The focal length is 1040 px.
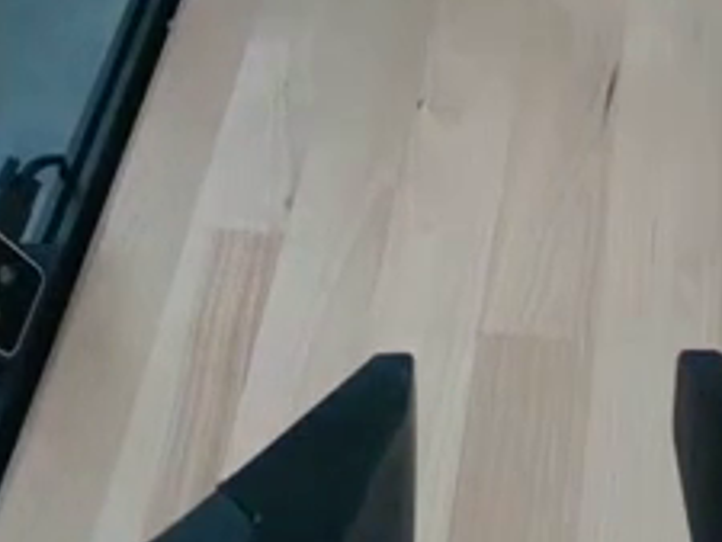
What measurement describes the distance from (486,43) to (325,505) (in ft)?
1.444

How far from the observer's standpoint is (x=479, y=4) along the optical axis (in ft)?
1.649

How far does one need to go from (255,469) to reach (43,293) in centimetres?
41.1

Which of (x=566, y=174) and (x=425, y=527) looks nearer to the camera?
(x=425, y=527)

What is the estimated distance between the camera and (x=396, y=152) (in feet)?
1.548

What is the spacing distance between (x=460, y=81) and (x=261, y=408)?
0.177m

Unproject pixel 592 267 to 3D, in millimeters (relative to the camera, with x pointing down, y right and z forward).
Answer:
(-2, 95, 416)

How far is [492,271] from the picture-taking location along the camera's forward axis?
429 mm

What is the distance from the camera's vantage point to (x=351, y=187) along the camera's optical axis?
0.468 metres

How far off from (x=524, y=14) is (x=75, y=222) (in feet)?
0.763

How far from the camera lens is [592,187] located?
1.426 feet

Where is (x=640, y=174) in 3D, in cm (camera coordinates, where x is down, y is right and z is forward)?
(-4.1, 12.0, 43.2)

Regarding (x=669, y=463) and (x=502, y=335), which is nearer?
(x=669, y=463)

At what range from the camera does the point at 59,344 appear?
469 mm

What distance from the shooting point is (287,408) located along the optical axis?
42.3 cm

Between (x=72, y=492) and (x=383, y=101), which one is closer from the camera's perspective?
(x=72, y=492)

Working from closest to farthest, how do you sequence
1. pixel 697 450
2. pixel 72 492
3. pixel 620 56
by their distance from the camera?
pixel 697 450 < pixel 72 492 < pixel 620 56

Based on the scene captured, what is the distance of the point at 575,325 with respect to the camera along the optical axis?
406mm

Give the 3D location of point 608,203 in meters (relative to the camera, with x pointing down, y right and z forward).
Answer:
(-0.029, 0.105, 0.429)

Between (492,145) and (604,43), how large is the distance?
7.5cm

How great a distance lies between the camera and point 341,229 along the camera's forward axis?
0.459m

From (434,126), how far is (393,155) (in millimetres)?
24

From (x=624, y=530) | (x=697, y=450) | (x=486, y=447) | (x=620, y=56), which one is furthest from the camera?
(x=620, y=56)
